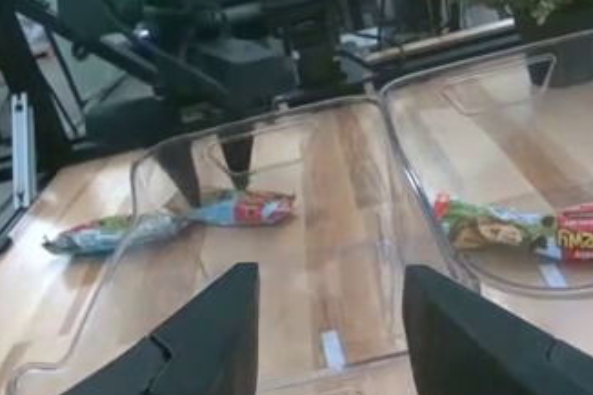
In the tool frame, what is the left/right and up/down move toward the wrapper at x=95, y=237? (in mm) 170 millimeters left and 172 millimeters down.
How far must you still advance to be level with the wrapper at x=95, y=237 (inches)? 14.6 inches.
